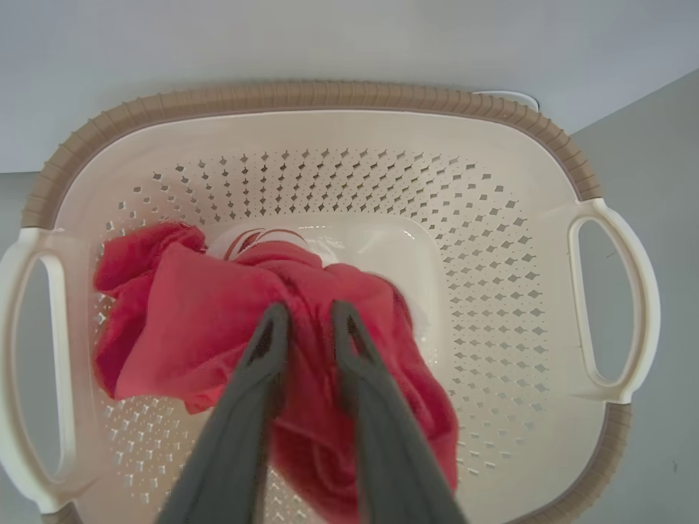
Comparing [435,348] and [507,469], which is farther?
[435,348]

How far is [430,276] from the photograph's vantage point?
26.5 centimetres

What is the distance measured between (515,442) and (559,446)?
23 mm

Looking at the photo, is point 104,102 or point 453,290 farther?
point 453,290

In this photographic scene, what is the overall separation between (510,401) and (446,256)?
0.10 m

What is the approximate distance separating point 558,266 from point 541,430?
0.288ft

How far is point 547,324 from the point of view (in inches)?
7.96

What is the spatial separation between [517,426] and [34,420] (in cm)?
28.0

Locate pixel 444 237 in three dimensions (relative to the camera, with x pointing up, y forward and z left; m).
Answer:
(0.016, 0.255, -0.065)

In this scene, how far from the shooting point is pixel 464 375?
23.8 centimetres

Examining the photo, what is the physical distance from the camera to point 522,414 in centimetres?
20.3

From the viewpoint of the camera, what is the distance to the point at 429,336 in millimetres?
266

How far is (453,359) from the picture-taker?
0.811 ft

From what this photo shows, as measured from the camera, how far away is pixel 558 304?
0.648ft

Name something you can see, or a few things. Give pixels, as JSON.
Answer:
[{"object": "clothes", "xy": [194, 321]}]

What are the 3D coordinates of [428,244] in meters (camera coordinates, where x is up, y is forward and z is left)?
(0.012, 0.265, -0.057)

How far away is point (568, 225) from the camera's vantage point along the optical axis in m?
0.19
